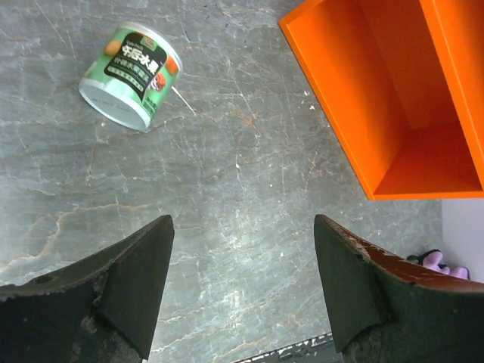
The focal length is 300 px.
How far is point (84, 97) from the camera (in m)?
0.259
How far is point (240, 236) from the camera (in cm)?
36.7
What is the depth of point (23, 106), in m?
0.244
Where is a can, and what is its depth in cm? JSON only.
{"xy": [126, 83], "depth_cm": 23.3}
